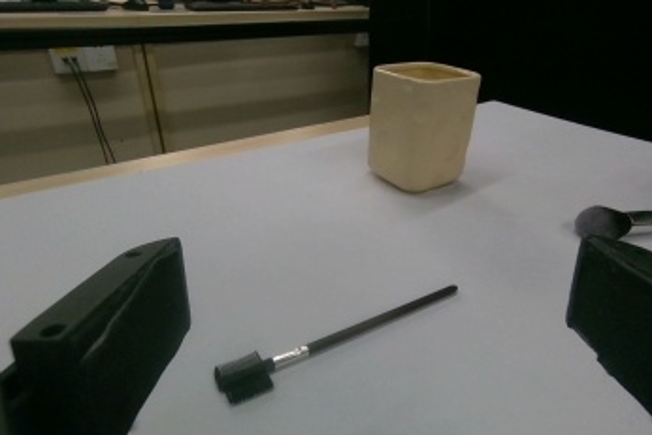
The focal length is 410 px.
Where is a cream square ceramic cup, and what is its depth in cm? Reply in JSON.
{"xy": [424, 93], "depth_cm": 34.8}
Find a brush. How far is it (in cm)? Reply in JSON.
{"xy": [244, 381], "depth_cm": 20.9}
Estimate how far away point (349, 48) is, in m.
1.771
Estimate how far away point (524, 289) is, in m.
0.285
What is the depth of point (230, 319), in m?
0.252
